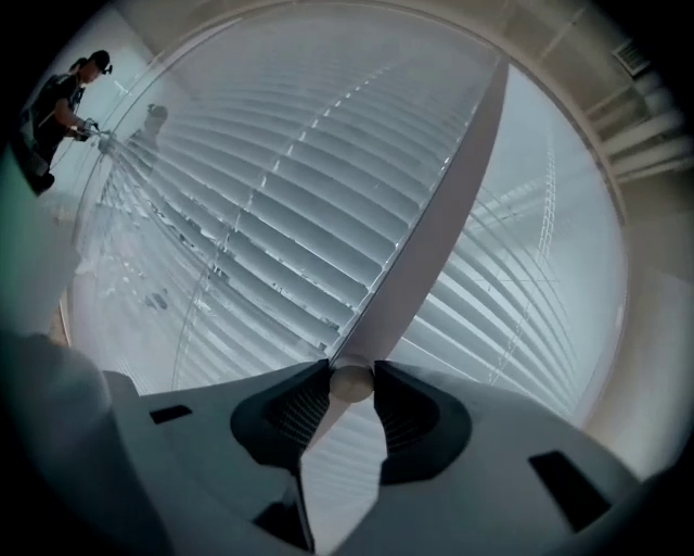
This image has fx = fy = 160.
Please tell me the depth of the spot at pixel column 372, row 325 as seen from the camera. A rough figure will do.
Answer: 5 inches
